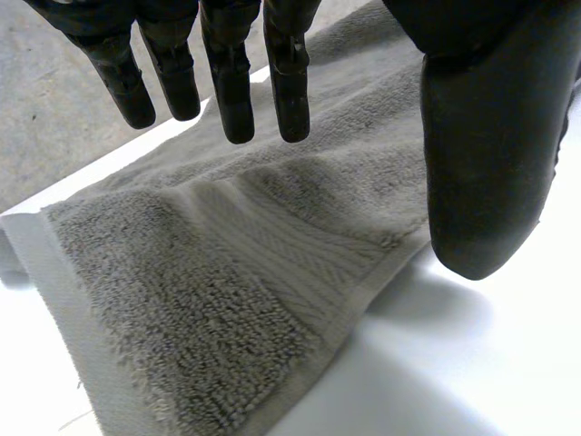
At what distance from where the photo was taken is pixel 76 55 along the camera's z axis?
565 millimetres

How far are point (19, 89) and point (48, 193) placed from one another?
6.35 inches

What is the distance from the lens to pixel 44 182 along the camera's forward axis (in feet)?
1.913

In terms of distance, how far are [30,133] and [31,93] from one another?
0.204ft

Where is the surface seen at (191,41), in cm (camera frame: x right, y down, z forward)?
(-18.5, -33.2, 65.3)

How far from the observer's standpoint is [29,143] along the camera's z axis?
560mm

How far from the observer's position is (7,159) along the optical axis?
550mm

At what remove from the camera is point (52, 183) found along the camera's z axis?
58.8cm

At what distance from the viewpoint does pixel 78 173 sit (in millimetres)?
596

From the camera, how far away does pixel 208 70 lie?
68.2 cm

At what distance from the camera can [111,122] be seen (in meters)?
0.615

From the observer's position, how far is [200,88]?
0.683m

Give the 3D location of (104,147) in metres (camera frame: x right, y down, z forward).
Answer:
(-0.326, -0.128, 0.619)

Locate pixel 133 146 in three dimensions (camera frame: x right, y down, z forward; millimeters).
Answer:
(-272, -128, 612)
